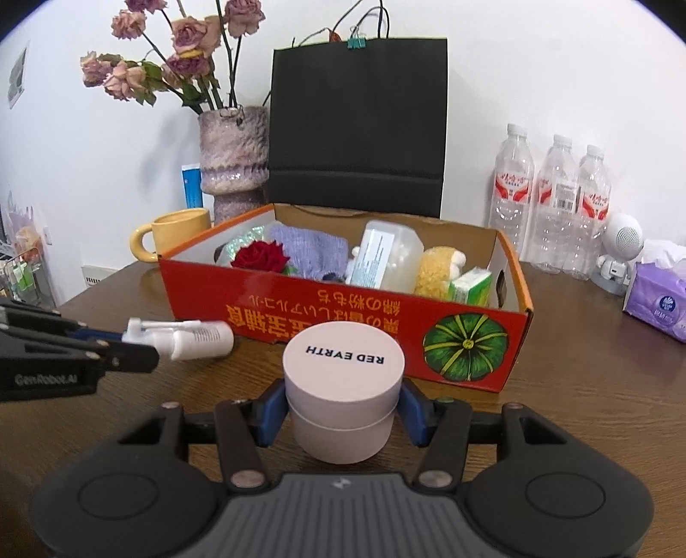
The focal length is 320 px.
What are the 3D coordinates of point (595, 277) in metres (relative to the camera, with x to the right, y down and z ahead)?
(0.435, -0.056, 0.422)

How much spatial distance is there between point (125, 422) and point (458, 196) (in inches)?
21.46

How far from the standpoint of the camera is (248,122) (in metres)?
0.440

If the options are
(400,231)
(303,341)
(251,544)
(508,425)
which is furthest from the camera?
(400,231)

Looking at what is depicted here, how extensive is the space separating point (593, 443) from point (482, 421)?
169mm

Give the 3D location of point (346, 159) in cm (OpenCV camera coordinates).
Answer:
(0.4, -20.6, 40.4)

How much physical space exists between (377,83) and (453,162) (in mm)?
194

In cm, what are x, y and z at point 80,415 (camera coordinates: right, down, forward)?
(-21.4, 8.6, 18.2)

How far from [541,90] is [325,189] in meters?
0.404

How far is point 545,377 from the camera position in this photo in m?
0.234

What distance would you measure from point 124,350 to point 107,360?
0.053 feet

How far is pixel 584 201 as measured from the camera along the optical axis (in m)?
0.373

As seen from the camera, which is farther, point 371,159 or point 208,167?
point 208,167

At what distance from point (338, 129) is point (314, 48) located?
0.453 ft

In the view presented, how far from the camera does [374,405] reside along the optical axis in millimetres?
114

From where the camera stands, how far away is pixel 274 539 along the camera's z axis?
1.57 inches

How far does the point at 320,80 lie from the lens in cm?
36.2

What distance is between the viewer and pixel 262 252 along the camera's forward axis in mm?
298

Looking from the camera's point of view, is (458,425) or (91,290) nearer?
(458,425)

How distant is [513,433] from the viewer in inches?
2.79

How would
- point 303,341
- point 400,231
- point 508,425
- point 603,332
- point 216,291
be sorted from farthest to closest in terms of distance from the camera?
1. point 603,332
2. point 216,291
3. point 400,231
4. point 303,341
5. point 508,425

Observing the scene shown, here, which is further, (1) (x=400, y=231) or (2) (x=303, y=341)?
(1) (x=400, y=231)

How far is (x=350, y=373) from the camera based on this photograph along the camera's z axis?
0.401ft
